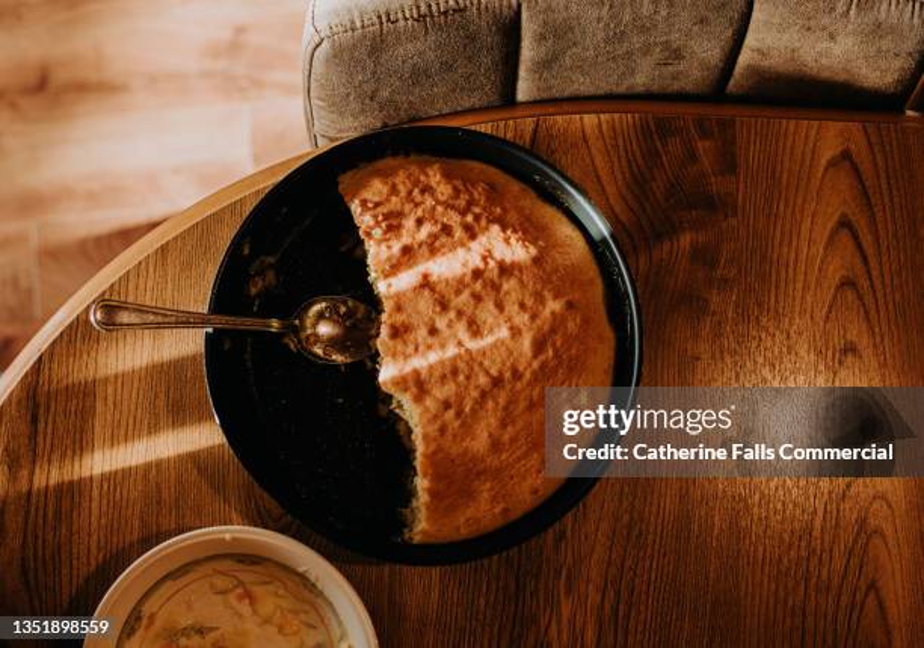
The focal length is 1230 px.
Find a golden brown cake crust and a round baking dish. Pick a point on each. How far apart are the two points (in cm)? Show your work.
Golden brown cake crust: at (476, 330), depth ≈ 73.0 cm
Round baking dish: at (344, 402), depth ≈ 74.6 cm
Gap across the image ≈ 9.1 cm
Depth gap = 74.6 - 73.0 = 1.6 cm
Distance = √(gap across the image² + depth gap²) = √(9.1² + 1.6²) = 9.2 cm
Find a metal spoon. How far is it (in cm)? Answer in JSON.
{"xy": [304, 327], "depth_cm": 73.4}
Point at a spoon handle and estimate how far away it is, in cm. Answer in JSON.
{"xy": [171, 317], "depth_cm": 71.5}
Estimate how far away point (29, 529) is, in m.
0.738
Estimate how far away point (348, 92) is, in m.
0.881
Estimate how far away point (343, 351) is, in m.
0.737
